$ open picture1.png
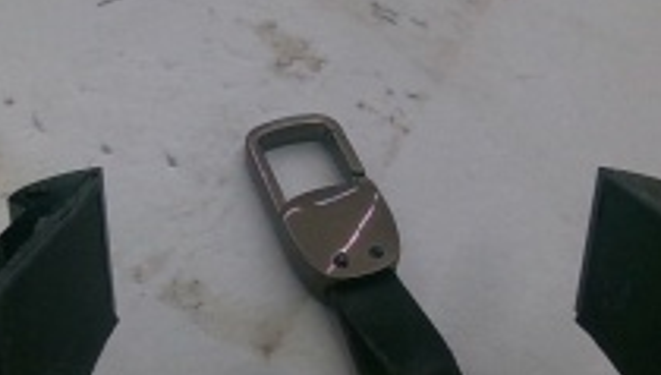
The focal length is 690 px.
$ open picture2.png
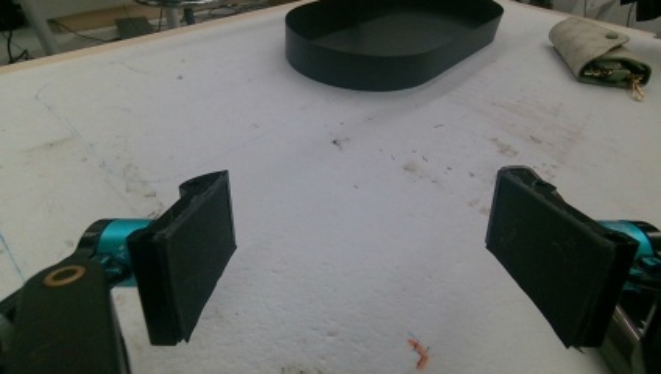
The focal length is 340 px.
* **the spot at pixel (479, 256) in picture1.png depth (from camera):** 5.5 inches
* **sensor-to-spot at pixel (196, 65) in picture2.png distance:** 11.8 inches
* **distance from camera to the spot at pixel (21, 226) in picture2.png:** 6.4 inches
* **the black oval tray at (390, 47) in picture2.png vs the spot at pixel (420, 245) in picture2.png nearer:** the spot at pixel (420, 245) in picture2.png
